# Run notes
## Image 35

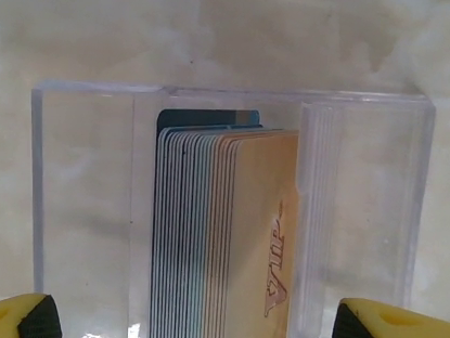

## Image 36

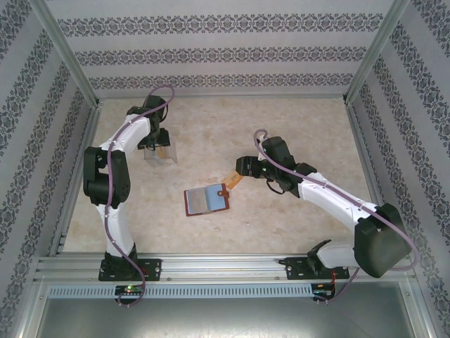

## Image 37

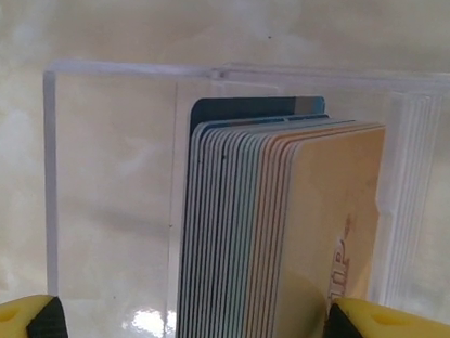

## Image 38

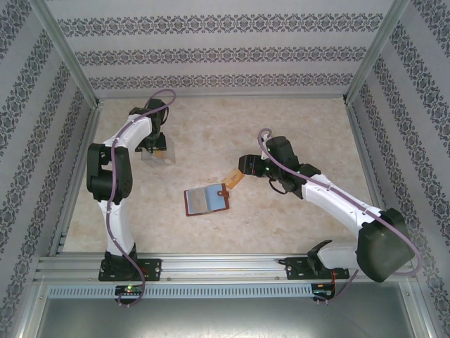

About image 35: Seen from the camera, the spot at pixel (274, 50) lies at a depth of 0.157 m.
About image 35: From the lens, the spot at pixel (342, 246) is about 0.167 m away.
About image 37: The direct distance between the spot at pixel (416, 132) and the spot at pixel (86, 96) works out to 0.108 m.
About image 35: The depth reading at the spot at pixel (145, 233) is 0.170 m.
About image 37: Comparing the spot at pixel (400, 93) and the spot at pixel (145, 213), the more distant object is the spot at pixel (145, 213).
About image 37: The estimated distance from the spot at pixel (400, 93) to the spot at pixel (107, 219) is 0.107 m.
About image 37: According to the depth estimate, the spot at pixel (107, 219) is 0.155 m from the camera.
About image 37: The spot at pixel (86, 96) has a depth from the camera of 0.147 m.
